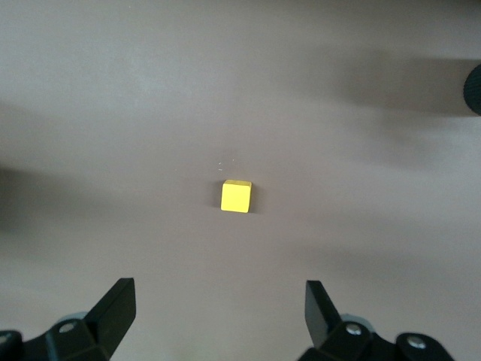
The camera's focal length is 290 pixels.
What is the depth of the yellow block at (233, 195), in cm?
52.2
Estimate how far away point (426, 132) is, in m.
0.53
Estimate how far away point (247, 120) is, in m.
0.55
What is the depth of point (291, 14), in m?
0.51
